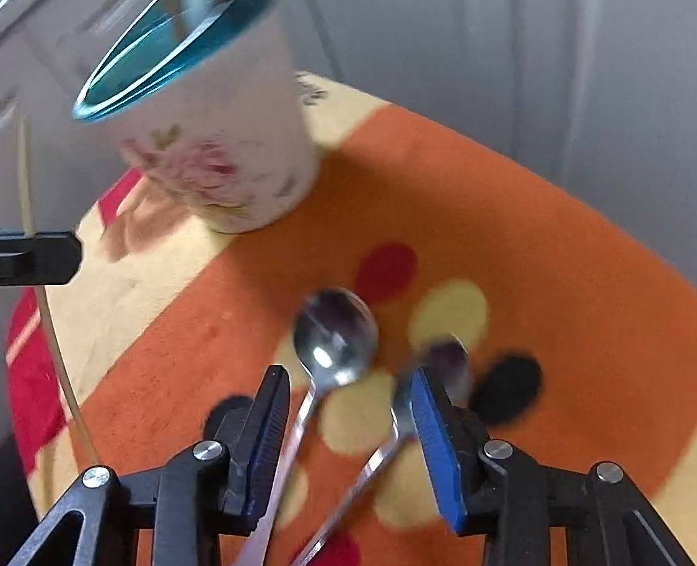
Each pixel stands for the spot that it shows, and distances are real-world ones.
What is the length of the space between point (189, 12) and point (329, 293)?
0.18m

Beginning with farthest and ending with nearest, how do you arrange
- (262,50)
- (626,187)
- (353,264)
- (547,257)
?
(626,187) → (353,264) → (547,257) → (262,50)

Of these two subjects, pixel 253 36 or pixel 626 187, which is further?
pixel 626 187

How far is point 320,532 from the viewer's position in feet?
0.45

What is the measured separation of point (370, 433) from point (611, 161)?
467mm

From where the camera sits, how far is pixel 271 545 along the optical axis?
0.14 meters

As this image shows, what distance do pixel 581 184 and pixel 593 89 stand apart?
168 mm

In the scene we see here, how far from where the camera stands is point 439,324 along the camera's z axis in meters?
0.17

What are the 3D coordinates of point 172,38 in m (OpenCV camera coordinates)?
(-0.108, -0.152, 0.183)

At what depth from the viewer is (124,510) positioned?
6.1cm

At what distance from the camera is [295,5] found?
602mm

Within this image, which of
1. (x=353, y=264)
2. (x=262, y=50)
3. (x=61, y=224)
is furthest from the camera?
(x=61, y=224)

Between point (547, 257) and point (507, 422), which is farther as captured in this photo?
point (547, 257)

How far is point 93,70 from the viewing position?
1.455ft

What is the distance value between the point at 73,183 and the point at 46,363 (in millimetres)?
471

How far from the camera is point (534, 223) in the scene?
17.8cm

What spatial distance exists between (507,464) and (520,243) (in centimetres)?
13.0

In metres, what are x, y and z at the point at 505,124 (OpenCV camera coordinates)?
(0.242, -0.243, 0.518)

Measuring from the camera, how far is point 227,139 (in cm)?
15.9

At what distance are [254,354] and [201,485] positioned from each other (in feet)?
0.40

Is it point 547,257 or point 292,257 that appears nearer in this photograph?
point 547,257

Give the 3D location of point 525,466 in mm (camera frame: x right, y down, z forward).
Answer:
(39, 40, 70)

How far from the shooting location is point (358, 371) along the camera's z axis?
0.16m
